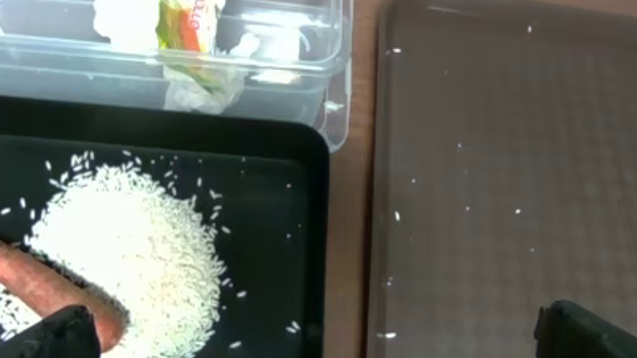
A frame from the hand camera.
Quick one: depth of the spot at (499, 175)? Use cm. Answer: 40.4 cm
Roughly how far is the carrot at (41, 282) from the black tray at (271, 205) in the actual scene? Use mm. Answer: 153 mm
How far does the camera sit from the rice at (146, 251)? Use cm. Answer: 34.7 cm
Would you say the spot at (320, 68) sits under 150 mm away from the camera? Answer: nope
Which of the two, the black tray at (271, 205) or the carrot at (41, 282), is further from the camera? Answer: the black tray
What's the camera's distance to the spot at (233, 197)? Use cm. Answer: 37.1 cm
